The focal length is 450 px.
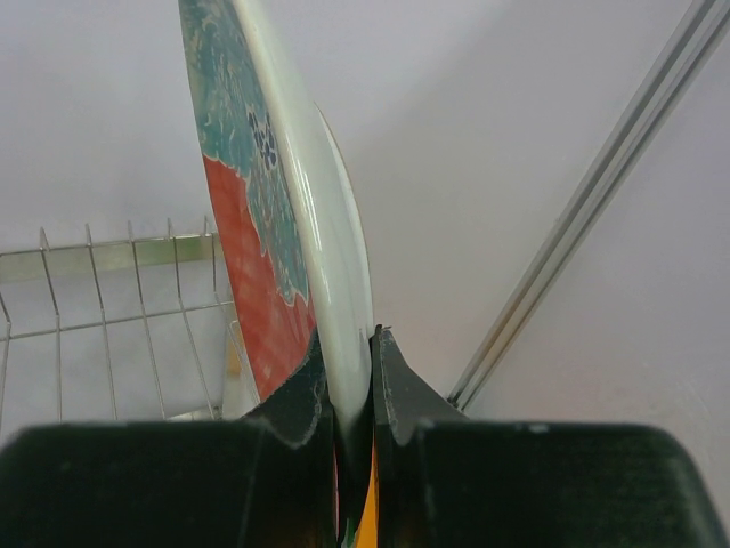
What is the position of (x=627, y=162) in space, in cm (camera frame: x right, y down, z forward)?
(29.5, -12.5, 49.2)

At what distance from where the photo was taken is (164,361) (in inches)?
19.75

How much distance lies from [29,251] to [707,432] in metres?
0.630

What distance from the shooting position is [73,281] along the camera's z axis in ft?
1.276

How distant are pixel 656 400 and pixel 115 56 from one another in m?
0.592

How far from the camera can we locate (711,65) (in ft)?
1.375

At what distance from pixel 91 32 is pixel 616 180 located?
0.515 m

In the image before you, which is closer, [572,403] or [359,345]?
[359,345]

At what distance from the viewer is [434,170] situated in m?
0.444

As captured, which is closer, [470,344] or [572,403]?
[572,403]

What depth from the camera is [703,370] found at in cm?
44.0

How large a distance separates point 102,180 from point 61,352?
21.0 centimetres

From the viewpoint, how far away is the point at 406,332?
62.1cm

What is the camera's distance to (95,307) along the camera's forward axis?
1.368 ft

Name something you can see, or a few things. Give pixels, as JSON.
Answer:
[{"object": "teal flower", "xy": [260, 226]}]

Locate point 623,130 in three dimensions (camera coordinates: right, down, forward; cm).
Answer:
(28.4, -15.7, 48.1)

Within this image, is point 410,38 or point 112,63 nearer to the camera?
point 112,63

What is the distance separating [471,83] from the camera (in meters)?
0.393
